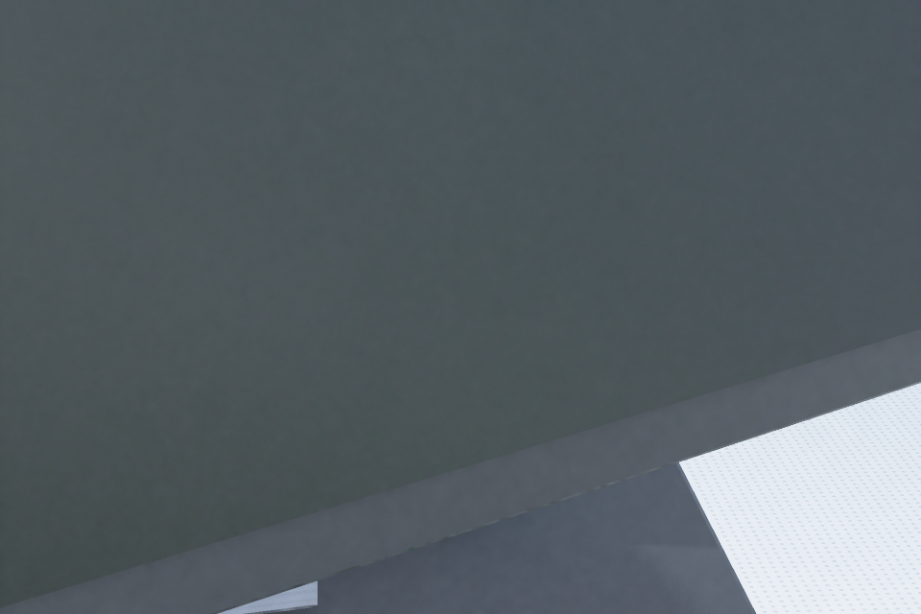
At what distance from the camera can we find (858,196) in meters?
0.37

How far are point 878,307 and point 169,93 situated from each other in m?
0.16

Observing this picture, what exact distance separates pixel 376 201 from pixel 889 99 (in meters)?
0.11

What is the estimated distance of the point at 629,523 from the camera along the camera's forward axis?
50.8cm

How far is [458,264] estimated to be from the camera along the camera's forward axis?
30.9cm

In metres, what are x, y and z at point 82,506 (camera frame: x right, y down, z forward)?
(-0.050, 0.026, 0.276)

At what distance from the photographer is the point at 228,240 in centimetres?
28.1

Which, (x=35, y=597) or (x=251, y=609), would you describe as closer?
(x=35, y=597)

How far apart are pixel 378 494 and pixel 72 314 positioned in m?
0.06

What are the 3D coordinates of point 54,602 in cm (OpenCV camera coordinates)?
(-5.4, 3.9, 27.8)

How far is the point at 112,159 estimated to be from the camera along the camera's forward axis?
10.46 inches

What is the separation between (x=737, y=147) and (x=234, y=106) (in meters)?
0.10

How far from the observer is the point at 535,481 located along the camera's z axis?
1.092ft

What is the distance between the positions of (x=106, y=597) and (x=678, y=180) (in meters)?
0.12

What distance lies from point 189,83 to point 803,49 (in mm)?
122

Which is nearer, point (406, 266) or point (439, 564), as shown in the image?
point (406, 266)

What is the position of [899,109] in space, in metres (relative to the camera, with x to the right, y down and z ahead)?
(0.078, -0.035, 0.369)

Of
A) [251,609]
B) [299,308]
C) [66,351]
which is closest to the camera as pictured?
[66,351]

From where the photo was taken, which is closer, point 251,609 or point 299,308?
point 299,308

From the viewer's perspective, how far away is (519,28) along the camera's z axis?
1.001ft

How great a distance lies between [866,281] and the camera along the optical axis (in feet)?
1.23

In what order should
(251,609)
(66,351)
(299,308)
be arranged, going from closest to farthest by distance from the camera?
1. (66,351)
2. (299,308)
3. (251,609)

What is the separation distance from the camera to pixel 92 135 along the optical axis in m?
0.26
